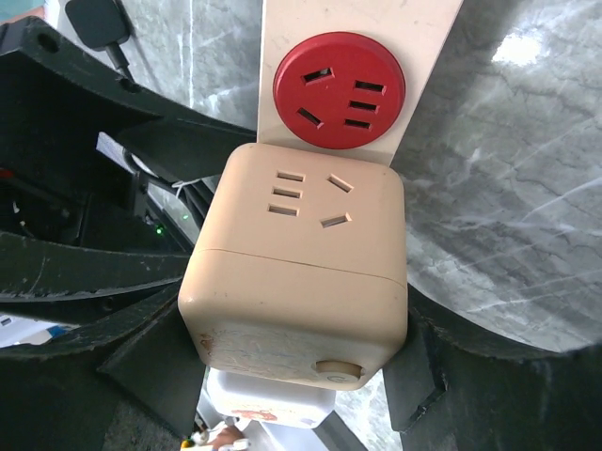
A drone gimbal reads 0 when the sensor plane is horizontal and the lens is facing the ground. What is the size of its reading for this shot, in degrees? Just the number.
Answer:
62
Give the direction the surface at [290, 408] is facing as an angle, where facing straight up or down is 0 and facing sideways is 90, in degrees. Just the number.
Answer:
46
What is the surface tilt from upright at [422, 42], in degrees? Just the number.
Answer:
45
